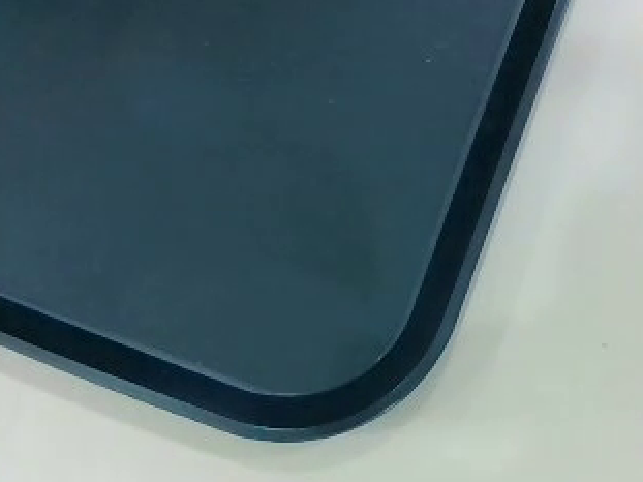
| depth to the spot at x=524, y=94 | 25.5 cm |
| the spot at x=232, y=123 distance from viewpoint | 26.5 cm |
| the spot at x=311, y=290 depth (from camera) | 25.8 cm |
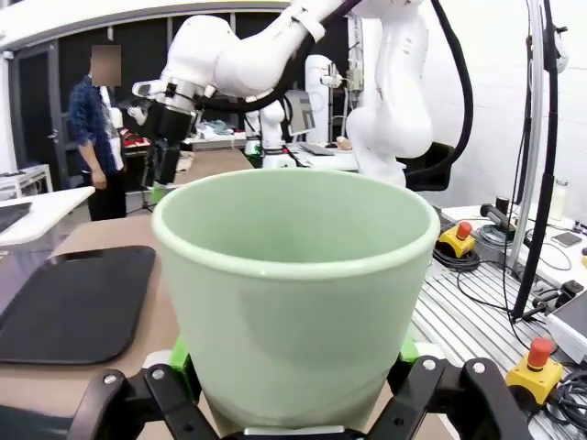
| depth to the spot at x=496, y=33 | 197.8 cm |
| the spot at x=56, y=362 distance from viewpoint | 31.6 cm |
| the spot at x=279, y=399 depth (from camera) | 8.0 cm |
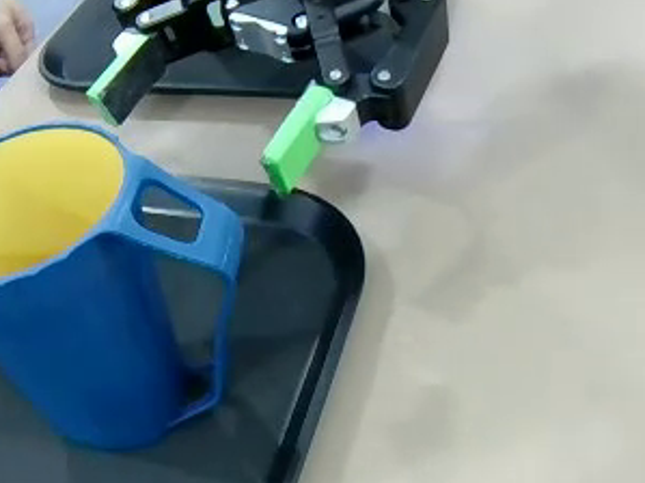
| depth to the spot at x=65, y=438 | 31.5 cm |
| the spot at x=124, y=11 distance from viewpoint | 34.8 cm |
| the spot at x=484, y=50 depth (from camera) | 48.8 cm |
